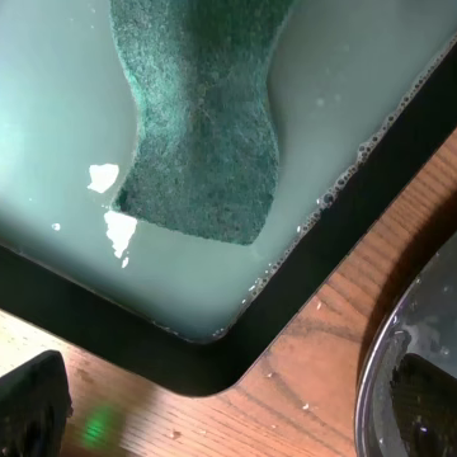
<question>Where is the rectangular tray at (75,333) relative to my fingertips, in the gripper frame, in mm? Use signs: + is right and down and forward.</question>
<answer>(-77, 65, 90)</answer>
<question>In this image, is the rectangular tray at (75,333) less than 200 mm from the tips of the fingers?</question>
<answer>Yes.</answer>
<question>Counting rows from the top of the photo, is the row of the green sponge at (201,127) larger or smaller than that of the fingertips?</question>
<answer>Smaller.</answer>
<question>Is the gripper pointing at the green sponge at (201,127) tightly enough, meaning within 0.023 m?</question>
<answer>No.</answer>
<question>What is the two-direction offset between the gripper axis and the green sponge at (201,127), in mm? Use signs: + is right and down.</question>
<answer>(-11, -36)</answer>
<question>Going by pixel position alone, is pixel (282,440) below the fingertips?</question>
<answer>Yes.</answer>
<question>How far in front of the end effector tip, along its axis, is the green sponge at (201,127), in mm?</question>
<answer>94</answer>
